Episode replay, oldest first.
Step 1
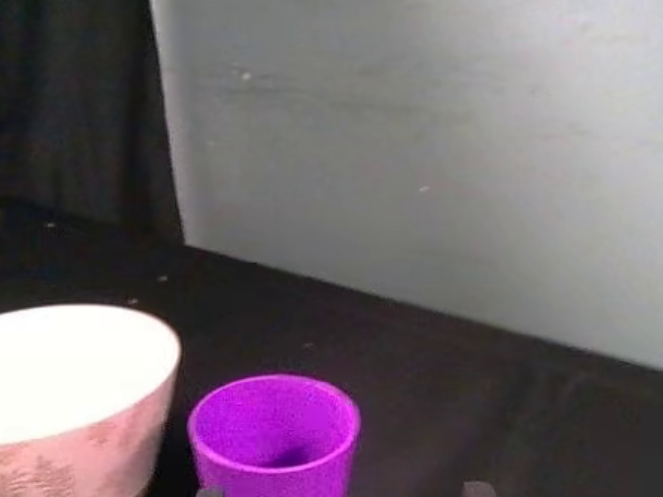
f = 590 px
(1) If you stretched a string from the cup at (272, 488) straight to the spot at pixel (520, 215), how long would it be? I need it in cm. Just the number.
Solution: 64.5
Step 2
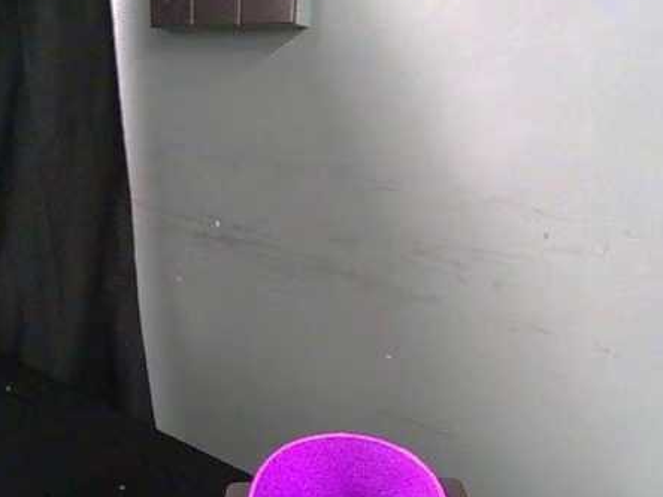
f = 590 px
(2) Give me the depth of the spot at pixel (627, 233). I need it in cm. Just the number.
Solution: 65.3
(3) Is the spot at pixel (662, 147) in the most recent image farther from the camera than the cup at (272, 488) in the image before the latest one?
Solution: Yes
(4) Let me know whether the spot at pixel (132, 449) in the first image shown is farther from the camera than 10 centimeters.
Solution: Yes
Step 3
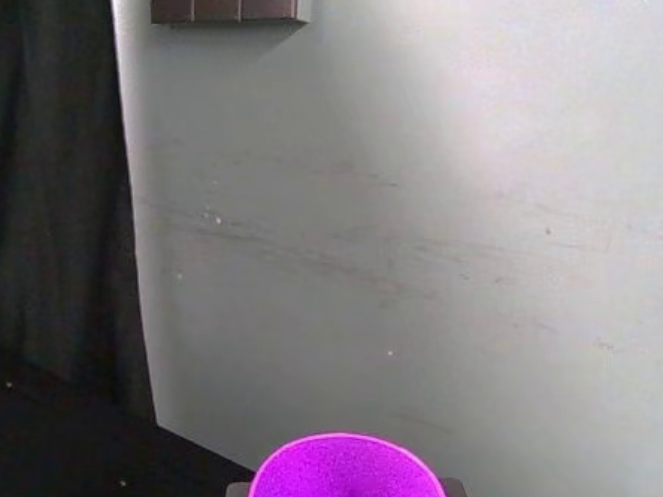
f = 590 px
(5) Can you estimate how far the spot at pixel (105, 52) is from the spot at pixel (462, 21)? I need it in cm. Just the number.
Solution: 52.2
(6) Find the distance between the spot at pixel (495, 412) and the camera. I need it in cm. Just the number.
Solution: 76.3
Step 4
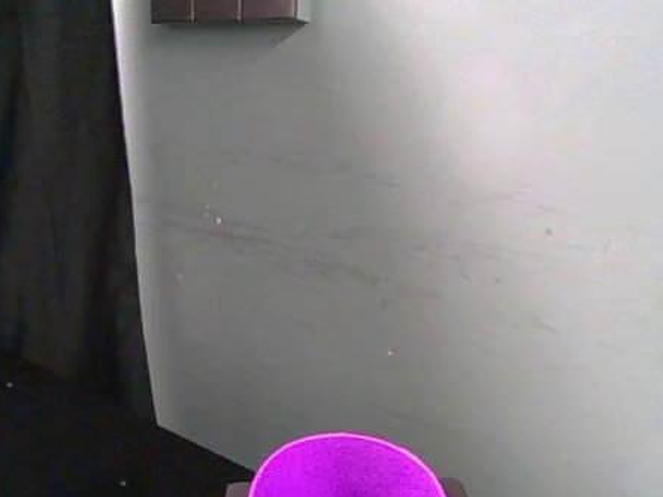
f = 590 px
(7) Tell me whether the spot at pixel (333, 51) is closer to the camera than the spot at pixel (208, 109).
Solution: Yes
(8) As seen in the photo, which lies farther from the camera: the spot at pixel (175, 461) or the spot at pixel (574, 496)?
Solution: spot at pixel (574, 496)
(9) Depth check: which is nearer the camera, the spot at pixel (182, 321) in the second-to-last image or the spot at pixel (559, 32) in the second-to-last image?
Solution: spot at pixel (559, 32) in the second-to-last image
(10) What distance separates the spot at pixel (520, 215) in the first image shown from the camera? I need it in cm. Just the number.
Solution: 77.0
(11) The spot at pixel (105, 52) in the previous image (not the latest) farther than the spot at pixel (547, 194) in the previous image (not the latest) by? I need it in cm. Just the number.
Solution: 19.4
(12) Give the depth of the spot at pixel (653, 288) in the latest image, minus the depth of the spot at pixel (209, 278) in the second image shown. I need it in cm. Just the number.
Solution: -32.5
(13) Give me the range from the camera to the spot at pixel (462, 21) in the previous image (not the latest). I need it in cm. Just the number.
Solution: 70.8
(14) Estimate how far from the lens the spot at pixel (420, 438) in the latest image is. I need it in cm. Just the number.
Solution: 82.5
